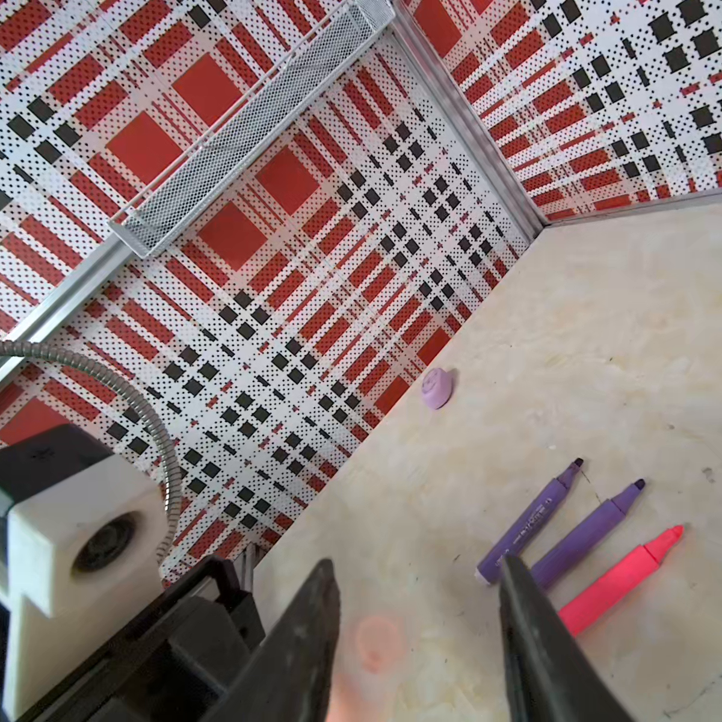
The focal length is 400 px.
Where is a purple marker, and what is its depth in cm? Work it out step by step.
Pixel: (538, 512)
Endpoints: (481, 579), (582, 461)
Apparent size = sqrt((582 - 481)^2 + (579 - 461)^2) = 155 px
Physical size: about 12.2 cm
Depth = focal length * physical size / apparent size = 400 * 12.2 / 155 = 31.5 cm
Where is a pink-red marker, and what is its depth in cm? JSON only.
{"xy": [638, 565], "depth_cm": 25.2}
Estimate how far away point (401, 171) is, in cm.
67.7
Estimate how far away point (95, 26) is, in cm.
50.6
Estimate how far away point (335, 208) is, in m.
0.65
